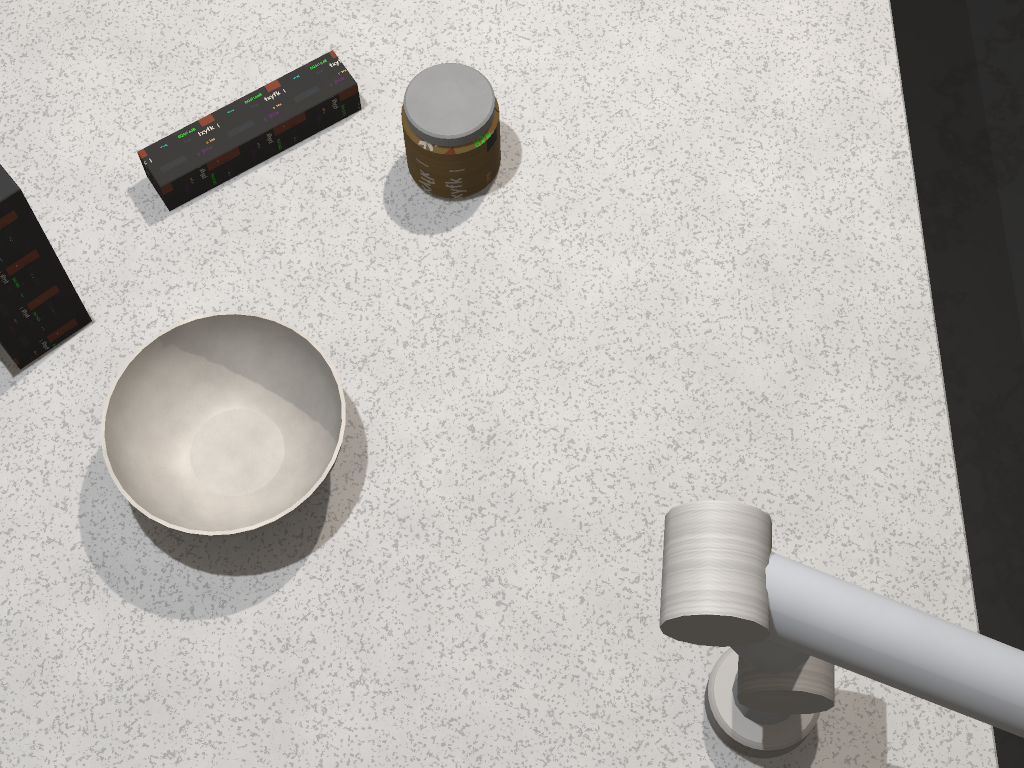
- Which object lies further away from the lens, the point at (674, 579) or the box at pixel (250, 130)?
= box at pixel (250, 130)
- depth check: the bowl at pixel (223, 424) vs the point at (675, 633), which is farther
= bowl at pixel (223, 424)
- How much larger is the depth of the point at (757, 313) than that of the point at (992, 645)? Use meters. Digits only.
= 0.38
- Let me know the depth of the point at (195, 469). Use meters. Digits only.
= 1.28
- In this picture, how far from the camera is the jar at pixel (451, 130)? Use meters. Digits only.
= 1.31
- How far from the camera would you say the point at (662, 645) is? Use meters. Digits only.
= 1.22
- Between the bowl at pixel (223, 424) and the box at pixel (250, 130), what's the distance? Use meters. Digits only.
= 0.26
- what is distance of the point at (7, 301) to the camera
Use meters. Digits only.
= 1.25
